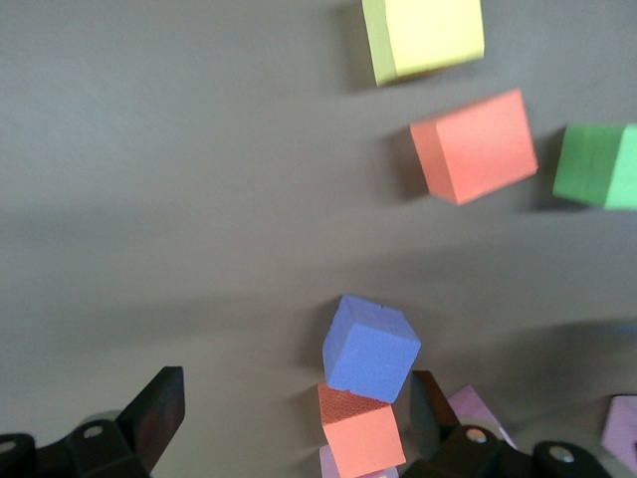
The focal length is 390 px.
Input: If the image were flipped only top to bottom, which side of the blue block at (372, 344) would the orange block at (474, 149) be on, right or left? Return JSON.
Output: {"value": "right"}
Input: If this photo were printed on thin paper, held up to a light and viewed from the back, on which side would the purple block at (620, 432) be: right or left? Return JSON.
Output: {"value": "left"}
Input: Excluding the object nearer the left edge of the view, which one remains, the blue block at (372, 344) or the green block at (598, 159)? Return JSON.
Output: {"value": "the green block"}
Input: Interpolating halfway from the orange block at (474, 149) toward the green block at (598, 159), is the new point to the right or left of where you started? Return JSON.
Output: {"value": "right"}
